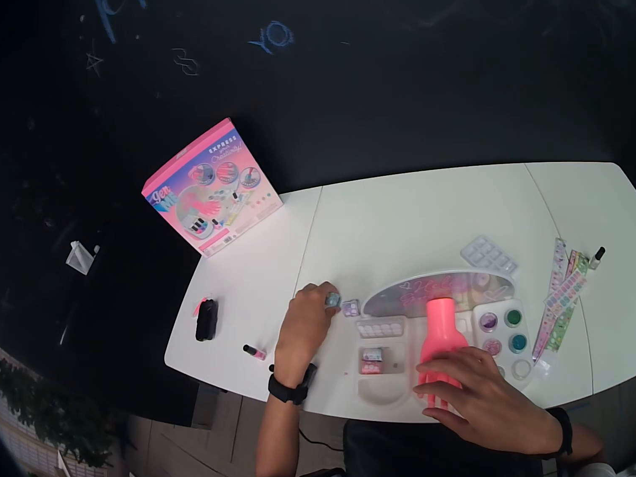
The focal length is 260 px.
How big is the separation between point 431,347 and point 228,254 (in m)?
0.589

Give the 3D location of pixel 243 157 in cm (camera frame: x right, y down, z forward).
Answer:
(-19.7, -21.0, 63.5)

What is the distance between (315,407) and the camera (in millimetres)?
380

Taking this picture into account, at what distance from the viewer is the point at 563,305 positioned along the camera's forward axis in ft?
0.939

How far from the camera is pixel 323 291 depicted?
16.65 inches

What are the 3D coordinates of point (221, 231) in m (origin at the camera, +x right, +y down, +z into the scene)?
(-0.286, -0.020, 0.733)

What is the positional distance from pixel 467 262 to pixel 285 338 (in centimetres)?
35.7

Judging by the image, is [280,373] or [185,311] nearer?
[280,373]

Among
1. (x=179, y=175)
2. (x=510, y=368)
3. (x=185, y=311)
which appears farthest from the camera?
(x=185, y=311)

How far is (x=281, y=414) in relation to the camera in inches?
12.43

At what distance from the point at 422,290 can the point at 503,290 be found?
0.131 meters

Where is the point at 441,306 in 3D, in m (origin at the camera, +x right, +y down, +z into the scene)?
(0.178, 0.099, 0.337)

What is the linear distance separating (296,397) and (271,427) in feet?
0.236

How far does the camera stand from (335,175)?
0.696m

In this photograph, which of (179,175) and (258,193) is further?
(258,193)

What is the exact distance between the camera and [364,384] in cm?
35.8

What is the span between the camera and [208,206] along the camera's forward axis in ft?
2.197

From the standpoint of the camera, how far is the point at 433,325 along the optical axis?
1.094ft

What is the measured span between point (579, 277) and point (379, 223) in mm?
465

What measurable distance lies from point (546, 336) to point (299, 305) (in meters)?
0.419

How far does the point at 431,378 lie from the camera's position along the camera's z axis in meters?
0.297

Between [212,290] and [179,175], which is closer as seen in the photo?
[179,175]

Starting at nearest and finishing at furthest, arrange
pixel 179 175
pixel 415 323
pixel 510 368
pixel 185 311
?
1. pixel 510 368
2. pixel 415 323
3. pixel 179 175
4. pixel 185 311
